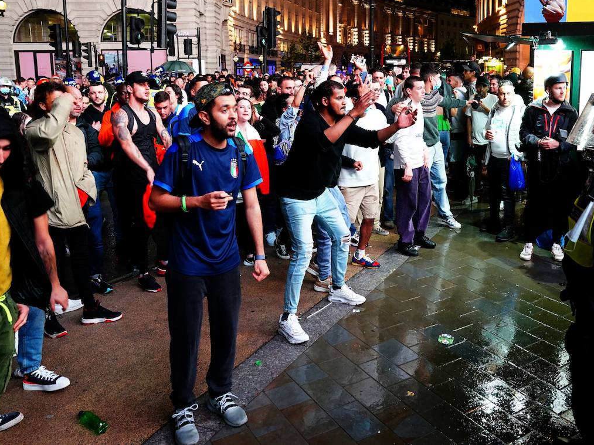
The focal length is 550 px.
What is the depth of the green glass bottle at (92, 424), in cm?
351.0
